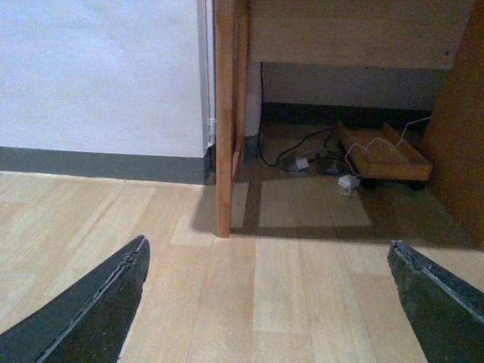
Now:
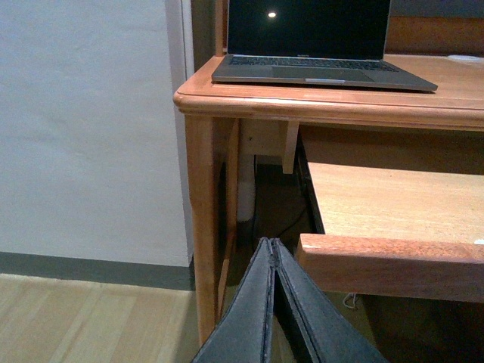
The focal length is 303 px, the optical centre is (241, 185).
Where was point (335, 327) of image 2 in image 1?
on the gripper
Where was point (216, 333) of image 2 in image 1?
on the gripper
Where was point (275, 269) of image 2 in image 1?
on the gripper
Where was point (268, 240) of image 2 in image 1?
on the gripper
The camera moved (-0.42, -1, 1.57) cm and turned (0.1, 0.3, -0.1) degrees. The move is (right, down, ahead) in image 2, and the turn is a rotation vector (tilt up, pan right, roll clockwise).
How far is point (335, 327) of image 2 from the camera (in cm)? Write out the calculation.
Match in image 1: it moves with the camera, so can't triangulate
Depth: about 6.4 cm
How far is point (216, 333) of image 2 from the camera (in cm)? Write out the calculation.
Match in image 1: it moves with the camera, so can't triangulate
Depth: about 6.1 cm
